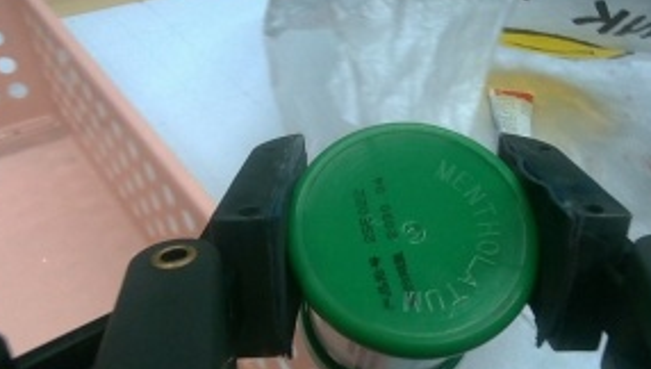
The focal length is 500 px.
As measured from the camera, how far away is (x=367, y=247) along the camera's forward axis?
0.279ft

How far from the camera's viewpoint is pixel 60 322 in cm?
22.1

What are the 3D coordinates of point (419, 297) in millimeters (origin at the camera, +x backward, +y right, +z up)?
(-80, 16, -19)

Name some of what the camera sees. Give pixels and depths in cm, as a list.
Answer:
- green lid (410, 235): 8.6 cm

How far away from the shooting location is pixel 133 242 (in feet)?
0.827

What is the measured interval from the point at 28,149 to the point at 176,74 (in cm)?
10.4

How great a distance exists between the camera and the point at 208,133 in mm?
314

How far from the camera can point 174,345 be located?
6.1cm

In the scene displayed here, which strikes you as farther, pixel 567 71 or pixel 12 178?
pixel 567 71

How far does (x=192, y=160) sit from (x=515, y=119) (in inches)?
8.47

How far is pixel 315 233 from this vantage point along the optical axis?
8.7cm

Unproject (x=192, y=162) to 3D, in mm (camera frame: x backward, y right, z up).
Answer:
(-296, -76, 12)

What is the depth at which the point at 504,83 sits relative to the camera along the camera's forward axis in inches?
14.76

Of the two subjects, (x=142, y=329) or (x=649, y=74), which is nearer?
(x=142, y=329)

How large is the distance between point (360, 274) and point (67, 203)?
0.231 m

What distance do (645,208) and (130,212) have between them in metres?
0.299

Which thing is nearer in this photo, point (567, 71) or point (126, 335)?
point (126, 335)

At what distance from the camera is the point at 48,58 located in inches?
10.37
